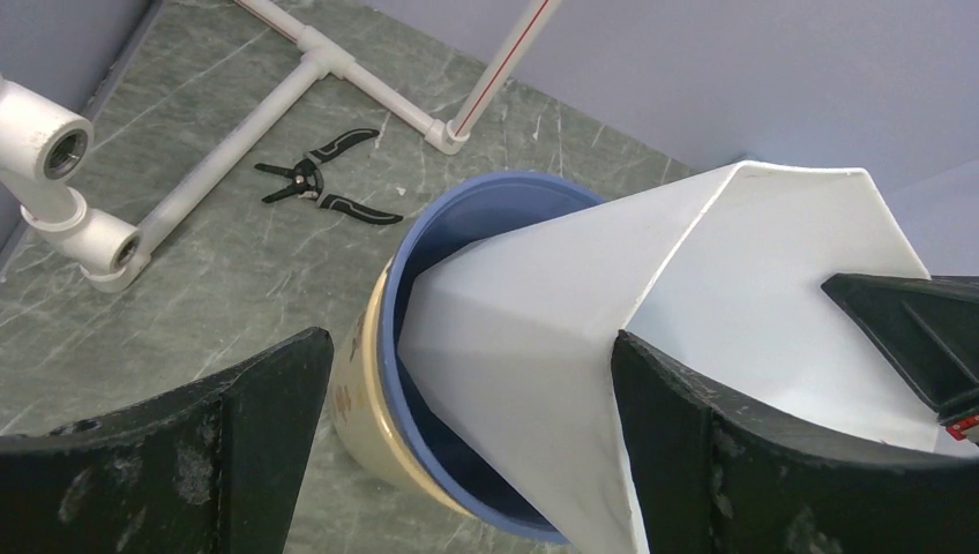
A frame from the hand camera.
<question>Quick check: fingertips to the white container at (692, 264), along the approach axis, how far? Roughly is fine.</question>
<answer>Estimated 11 centimeters.</answer>
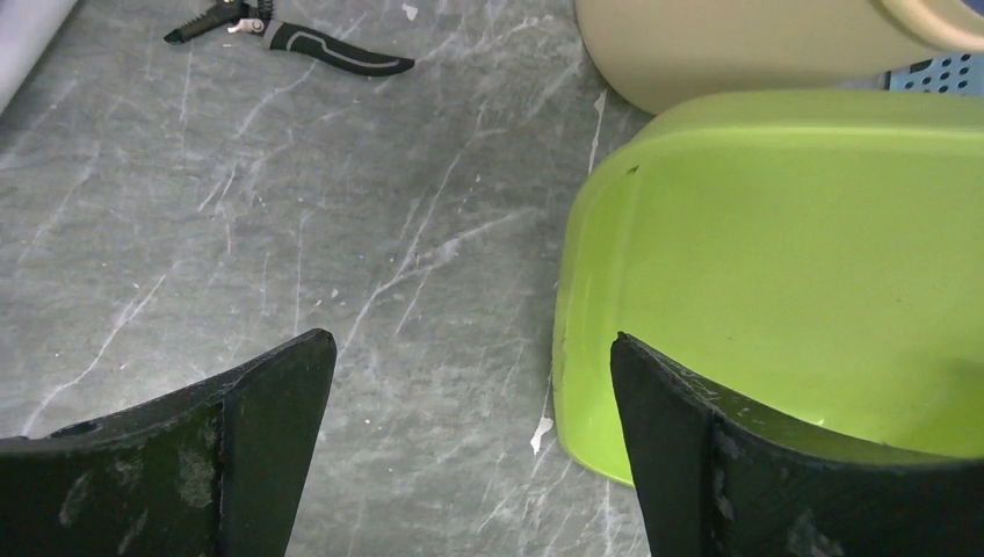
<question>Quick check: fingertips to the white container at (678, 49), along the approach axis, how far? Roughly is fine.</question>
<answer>Estimated 27 centimeters.</answer>
